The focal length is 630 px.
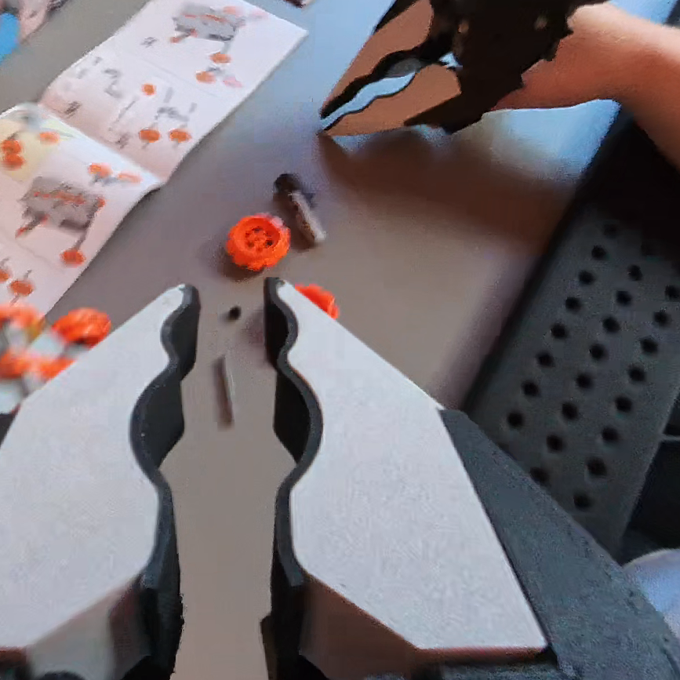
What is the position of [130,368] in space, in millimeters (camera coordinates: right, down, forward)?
(-35, 5, 100)

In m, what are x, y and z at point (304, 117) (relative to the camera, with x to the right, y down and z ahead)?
(-0.032, -0.165, 0.470)

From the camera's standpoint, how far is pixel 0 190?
0.40 m

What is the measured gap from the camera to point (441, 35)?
41.6 centimetres

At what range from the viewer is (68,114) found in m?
0.44

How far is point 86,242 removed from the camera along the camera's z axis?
15.48 inches

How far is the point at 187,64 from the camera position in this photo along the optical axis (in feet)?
1.56

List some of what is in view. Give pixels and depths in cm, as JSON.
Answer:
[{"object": "orange wheel", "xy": [257, 241], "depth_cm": 40.7}, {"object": "small dark pin", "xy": [233, 313], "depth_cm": 39.3}, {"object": "chair armrest", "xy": [624, 286], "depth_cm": 41.5}, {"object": "dark axle", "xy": [223, 388], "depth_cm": 37.3}, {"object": "grey table", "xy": [420, 245], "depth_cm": 43.5}]

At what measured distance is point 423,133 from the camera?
18.77 inches

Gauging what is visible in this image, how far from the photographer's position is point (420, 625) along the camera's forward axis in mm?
68

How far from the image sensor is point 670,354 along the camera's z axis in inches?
15.73
